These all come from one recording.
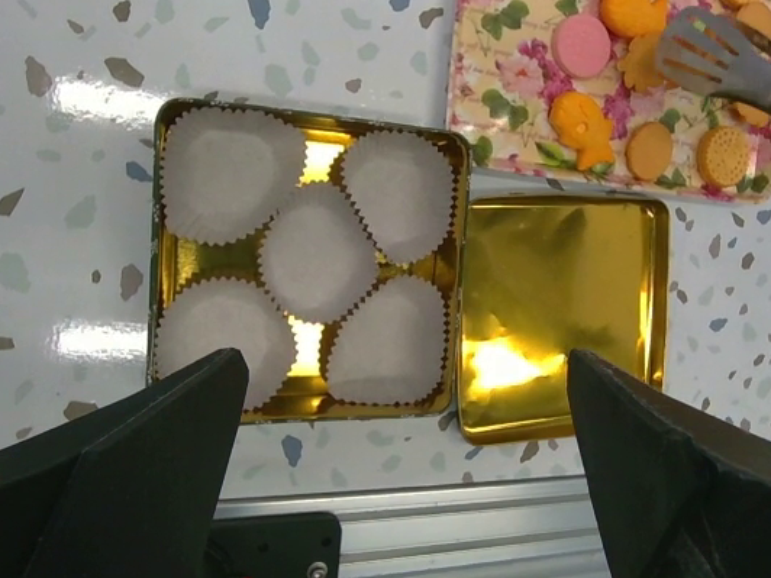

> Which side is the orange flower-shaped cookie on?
right
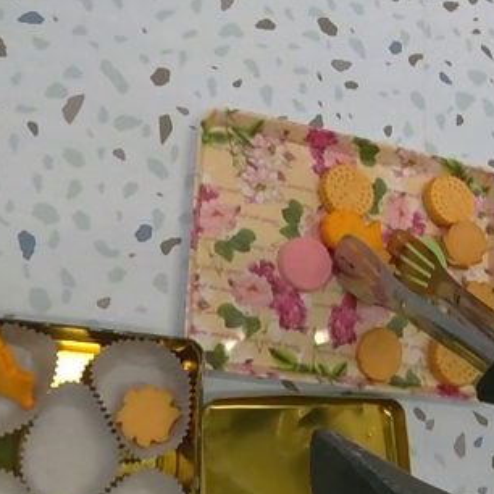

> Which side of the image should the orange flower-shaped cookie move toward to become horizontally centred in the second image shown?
right
